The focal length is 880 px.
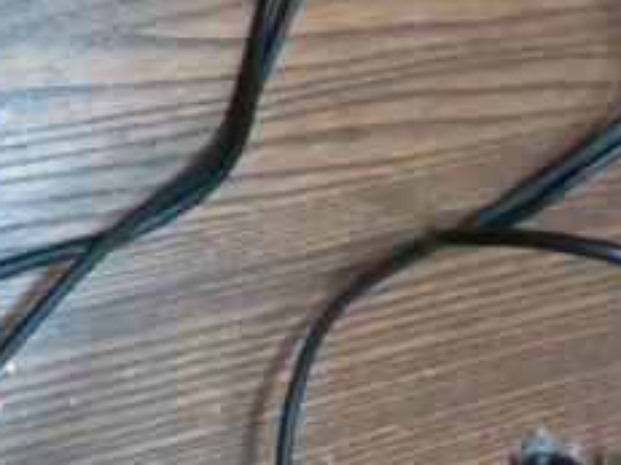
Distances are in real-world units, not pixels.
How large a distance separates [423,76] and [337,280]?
7.2 cm

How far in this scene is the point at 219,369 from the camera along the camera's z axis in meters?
0.249

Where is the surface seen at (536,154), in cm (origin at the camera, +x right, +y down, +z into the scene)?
(7.1, -2.6, 31.0)

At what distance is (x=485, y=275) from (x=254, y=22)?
108mm

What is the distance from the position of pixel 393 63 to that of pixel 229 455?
5.13 inches

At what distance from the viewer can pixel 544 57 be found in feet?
1.035

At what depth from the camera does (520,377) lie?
0.985 feet

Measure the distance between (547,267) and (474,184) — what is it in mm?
37

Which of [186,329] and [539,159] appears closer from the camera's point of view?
[186,329]

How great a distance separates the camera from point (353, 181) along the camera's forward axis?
0.903 ft

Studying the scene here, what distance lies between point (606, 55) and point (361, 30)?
9.6 centimetres

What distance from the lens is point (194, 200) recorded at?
246 mm

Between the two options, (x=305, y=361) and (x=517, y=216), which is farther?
(x=517, y=216)

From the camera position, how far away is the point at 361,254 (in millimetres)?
275

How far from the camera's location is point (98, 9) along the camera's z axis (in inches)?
9.36

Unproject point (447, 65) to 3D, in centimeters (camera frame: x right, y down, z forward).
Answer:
(4.2, -5.4, 29.6)

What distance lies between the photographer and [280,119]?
0.264 metres

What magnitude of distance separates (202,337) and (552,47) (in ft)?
0.521

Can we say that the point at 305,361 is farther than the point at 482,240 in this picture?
No

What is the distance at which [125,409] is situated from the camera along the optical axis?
235mm

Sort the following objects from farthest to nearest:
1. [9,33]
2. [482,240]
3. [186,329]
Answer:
[482,240]
[186,329]
[9,33]

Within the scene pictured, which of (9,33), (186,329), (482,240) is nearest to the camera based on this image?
(9,33)

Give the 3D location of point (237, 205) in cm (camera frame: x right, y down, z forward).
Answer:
(-2.1, -0.8, 25.6)
